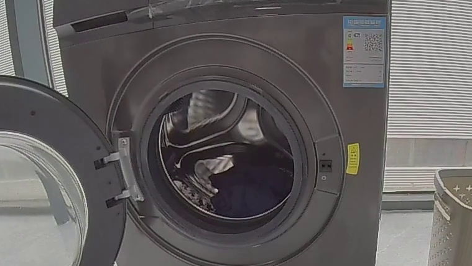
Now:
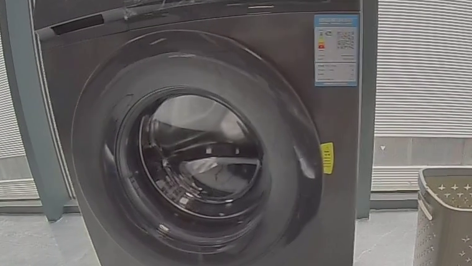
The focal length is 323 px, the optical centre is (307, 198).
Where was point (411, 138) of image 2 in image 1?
[414, 140]
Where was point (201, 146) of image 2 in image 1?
[218, 146]
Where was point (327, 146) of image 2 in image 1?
[353, 147]
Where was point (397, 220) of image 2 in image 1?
[409, 221]
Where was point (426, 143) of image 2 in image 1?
[429, 144]
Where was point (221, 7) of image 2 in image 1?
[250, 7]
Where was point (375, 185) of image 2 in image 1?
[386, 186]
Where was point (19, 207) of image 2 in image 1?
[27, 208]
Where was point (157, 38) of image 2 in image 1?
[183, 36]
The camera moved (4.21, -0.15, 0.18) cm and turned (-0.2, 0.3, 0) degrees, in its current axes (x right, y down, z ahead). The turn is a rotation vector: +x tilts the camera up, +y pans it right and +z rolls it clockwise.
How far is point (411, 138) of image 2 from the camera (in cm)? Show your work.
Same point in image 1: (414, 140)
Lens distortion: small
Corrected for the turn = (414, 140) rotated by (0.2, -0.3, 0) degrees = (412, 139)
Parallax in x = 412 - 411 = 1 px, too small to triangulate
Depth ≈ 128.9 cm
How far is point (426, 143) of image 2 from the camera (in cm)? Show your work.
Same point in image 1: (429, 144)
Lens distortion: too large to triangulate
Depth ≈ 130.3 cm
